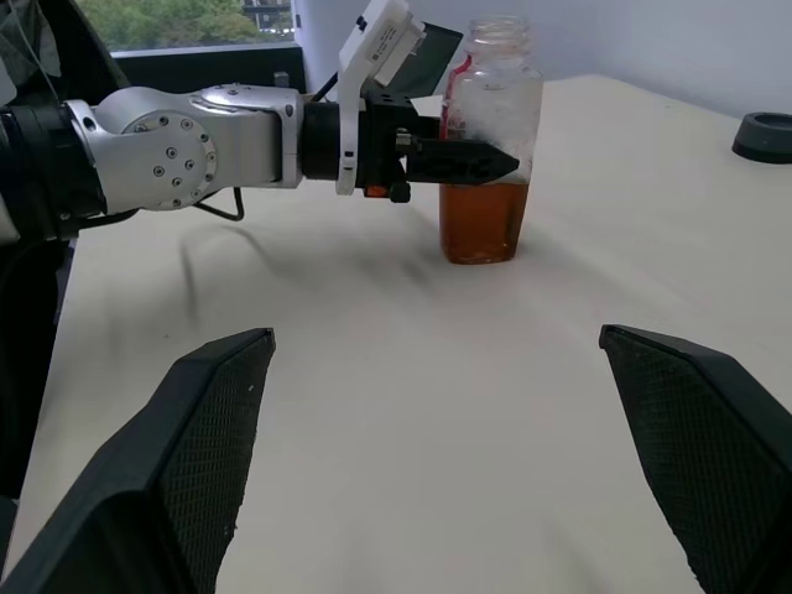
width across the drink located at column 479, row 217 - 6 cm
the bottle z-depth - 30 cm
the drink located at column 479, row 217 distance to camera - 34 cm
range the bottle located at column 493, row 93 to the drink located at column 479, row 217 - 8 cm
